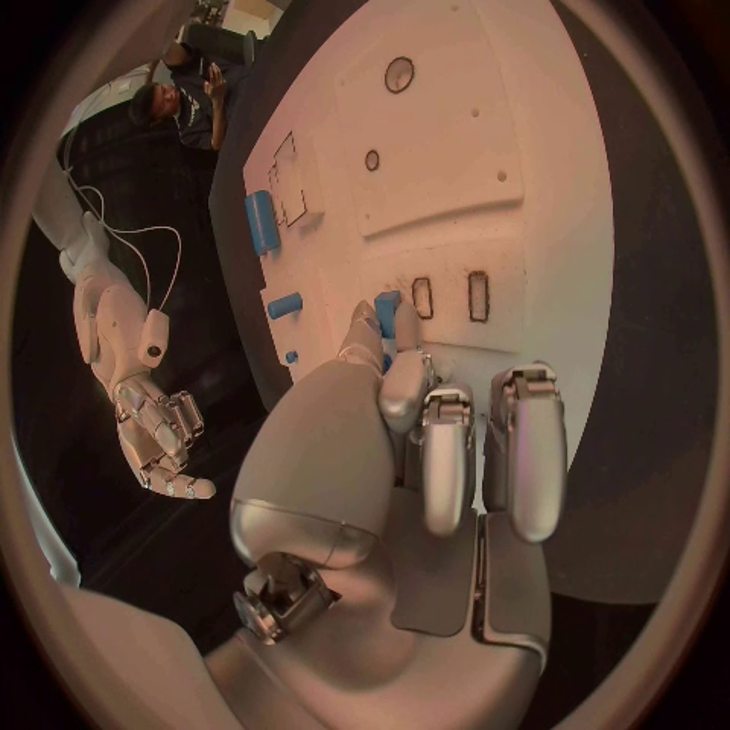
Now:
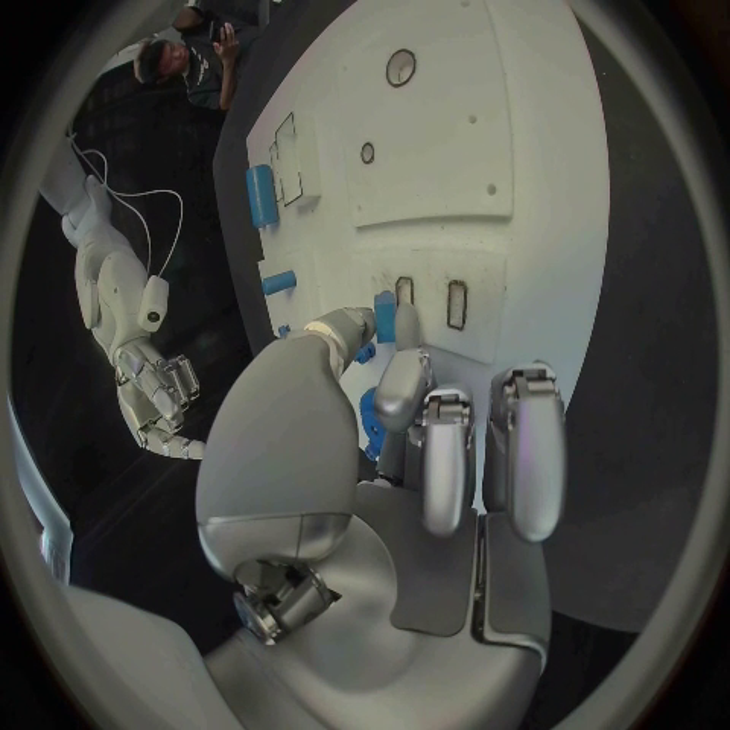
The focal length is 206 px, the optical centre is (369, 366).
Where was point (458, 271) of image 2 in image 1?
[476, 261]
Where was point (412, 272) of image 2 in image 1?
[428, 272]
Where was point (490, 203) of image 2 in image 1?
[501, 189]
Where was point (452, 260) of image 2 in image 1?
[469, 252]
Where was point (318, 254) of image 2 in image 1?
[324, 272]
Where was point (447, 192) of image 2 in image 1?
[458, 185]
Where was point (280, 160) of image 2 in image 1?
[280, 183]
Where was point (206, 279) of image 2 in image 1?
[206, 318]
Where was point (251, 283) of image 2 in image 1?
[254, 316]
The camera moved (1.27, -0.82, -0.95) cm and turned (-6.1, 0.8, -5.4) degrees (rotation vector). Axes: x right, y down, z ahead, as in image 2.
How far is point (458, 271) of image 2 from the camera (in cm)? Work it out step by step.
Same point in image 1: (476, 261)
Lens distortion: too large to triangulate
Depth ≈ 10.6 cm
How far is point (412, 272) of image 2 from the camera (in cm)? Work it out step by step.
Same point in image 1: (428, 272)
Lens distortion: too large to triangulate
Depth ≈ 12.6 cm
